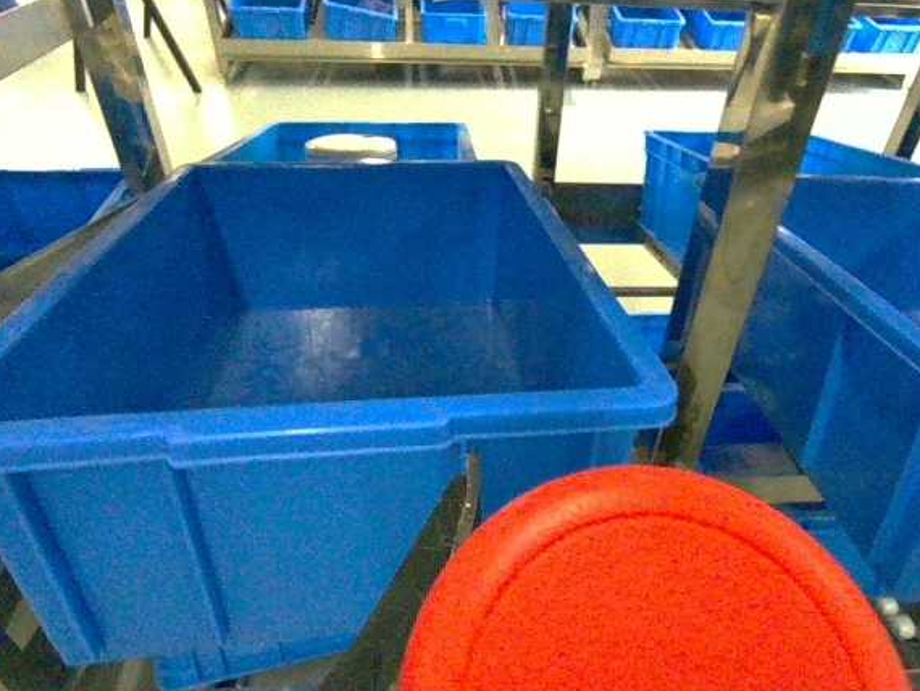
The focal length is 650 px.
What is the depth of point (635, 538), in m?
0.070
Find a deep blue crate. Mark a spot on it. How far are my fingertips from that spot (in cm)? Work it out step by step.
Where the fingertips would meet: at (571, 502), depth ≈ 10.0 cm
Deep blue crate: at (196, 367), depth ≈ 61.2 cm
Ahead = object depth - fingertip depth = 61.2 - 10.0 = 51.2 cm
Right of the fingertips ≈ -30.9 cm
Down from the fingertips ≈ -1.1 cm
Straight-line distance = sqrt(ahead^2 + right^2 + down^2) = sqrt(51.2^2 + (-30.9)^2 + (-1.1)^2) = 59.8 cm
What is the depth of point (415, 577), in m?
0.074
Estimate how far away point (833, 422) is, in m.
0.490
